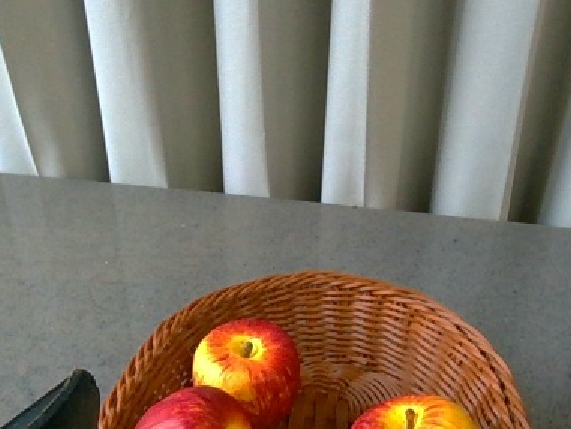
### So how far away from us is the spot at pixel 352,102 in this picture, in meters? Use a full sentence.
The z-distance from the camera to the spot at pixel 352,102 is 0.647 meters.

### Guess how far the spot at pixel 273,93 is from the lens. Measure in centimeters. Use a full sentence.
Along the camera's viewing axis, the spot at pixel 273,93 is 66.7 centimeters out.

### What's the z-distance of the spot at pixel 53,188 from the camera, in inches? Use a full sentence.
The camera is separated from the spot at pixel 53,188 by 30.2 inches.

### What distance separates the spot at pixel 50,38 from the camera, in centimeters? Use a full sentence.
The range from the camera to the spot at pixel 50,38 is 69.7 centimeters.

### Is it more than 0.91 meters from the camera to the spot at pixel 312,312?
no

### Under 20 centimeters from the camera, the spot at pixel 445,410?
no

